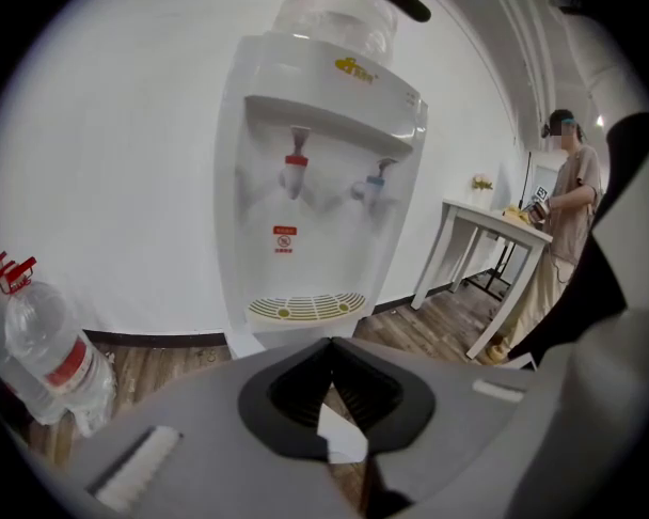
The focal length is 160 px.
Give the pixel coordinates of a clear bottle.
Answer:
(337, 16)

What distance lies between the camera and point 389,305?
0.956 m

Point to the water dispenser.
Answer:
[323, 183]

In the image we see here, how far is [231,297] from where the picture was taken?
8.66 inches

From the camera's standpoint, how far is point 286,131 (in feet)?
0.547

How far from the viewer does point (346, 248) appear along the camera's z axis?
0.920ft

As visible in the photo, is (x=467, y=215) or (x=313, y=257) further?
(x=467, y=215)

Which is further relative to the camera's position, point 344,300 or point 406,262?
point 406,262

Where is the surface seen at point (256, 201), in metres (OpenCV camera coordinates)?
(-0.091, -0.078, 0.200)

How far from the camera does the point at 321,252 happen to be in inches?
10.57

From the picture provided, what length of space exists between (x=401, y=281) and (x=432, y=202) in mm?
484

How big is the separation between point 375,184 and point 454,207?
0.874 meters

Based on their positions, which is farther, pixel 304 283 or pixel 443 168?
pixel 443 168

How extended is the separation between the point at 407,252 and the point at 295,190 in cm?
80.3

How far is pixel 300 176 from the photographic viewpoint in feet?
0.549

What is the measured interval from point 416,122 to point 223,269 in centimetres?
36.2

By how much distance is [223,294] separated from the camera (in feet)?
0.702

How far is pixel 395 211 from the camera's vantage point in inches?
10.31

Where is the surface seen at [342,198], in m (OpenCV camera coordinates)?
(0.027, -0.096, 0.240)
